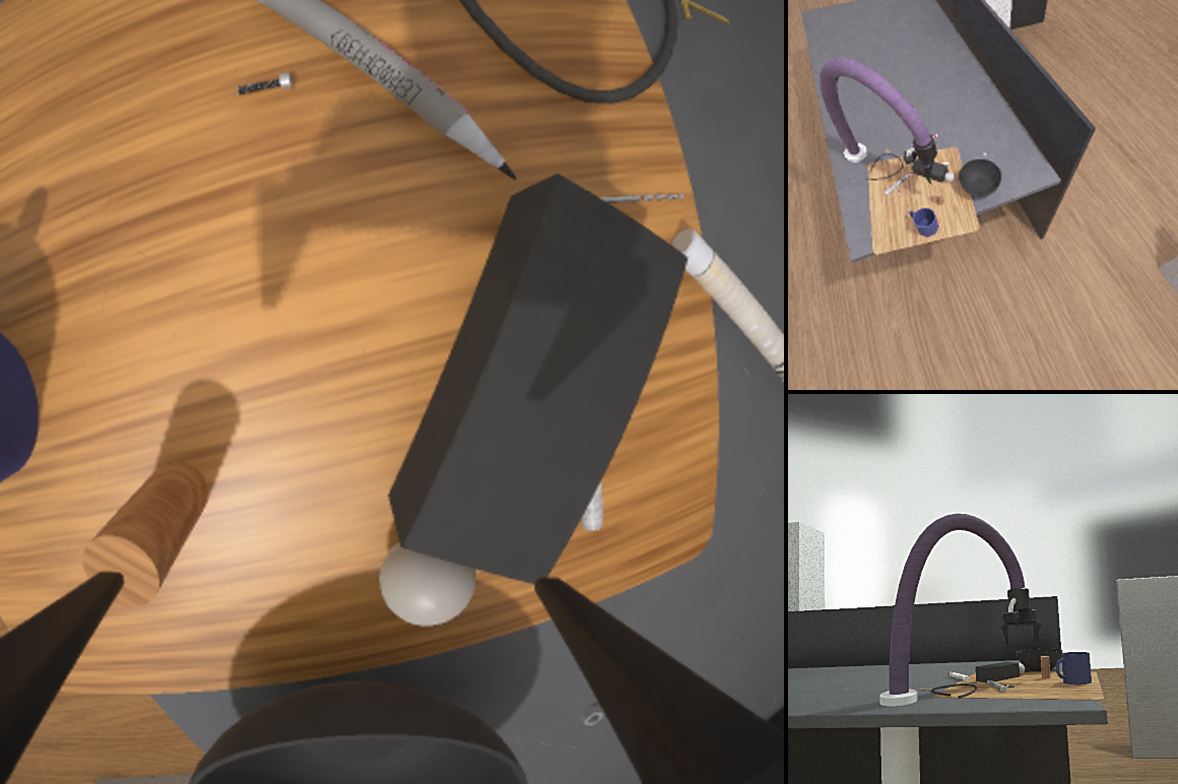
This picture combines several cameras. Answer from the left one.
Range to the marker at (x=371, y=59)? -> 14.9cm
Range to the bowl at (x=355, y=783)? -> 23.0cm
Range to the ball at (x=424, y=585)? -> 16.8cm
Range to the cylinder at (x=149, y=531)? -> 13.2cm
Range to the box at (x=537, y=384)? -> 14.9cm
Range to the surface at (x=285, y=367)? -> 18.3cm
